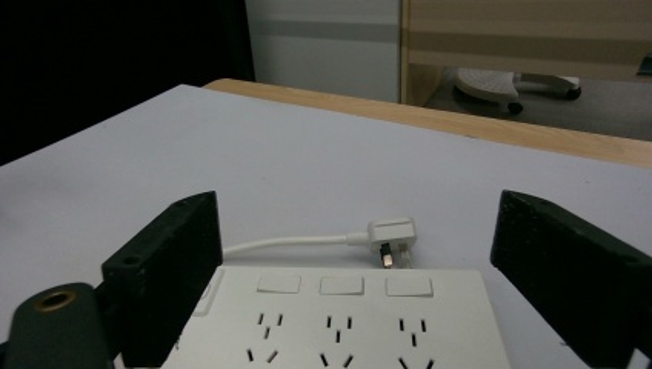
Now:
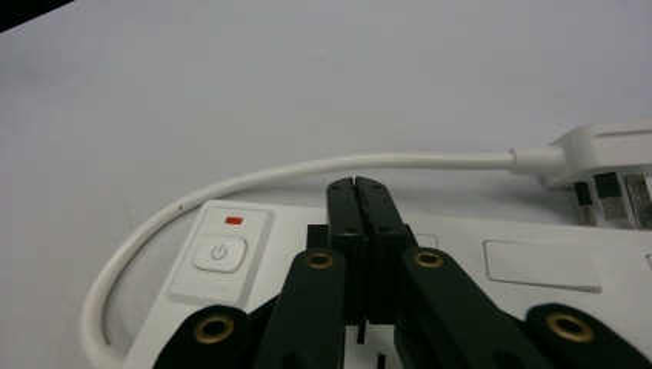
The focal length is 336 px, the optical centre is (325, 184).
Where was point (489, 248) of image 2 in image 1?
[323, 280]
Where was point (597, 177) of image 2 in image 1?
[382, 245]
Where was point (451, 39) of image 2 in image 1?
[341, 164]
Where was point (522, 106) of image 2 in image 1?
[370, 207]
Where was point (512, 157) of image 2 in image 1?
[345, 237]
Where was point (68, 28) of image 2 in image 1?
[84, 150]
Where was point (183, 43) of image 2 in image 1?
[171, 164]
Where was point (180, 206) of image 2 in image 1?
hidden
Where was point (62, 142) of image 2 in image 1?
[88, 235]
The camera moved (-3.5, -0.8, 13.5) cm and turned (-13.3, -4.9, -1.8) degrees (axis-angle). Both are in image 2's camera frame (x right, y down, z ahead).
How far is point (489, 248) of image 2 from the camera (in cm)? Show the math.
Same point in image 1: (323, 280)
Lens distortion: small
With the camera's turn undone = (323, 280) rotated by (13.3, 4.9, 1.8) degrees = (350, 200)
Parallax in x = 350 - 489 = -139 px
Pixels from centre = 350 - 325 = 25 px
Depth = (focal length · move right - pixels from centre · move ahead) / parallax = (336 · (-3.5) - 25 · 13.5) / (-139) = (-1176 - 337.5) / (-139) = -1513.5 / (-139) = 10.9 cm
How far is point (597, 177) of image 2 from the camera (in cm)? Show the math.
Same point in image 1: (382, 245)
Lens distortion: small
With the camera's turn undone = (382, 245) rotated by (13.3, 4.9, 1.8) degrees = (410, 169)
Parallax in x = 410 - 597 = -187 px
Pixels from centre = 410 - 325 = 85 px
Depth = (focal length · move right - pixels from centre · move ahead) / parallax = (336 · (-3.5) - 85 · 13.5) / (-187) = (-1176 - 1147.5) / (-187) = -2323.5 / (-187) = 12.4 cm
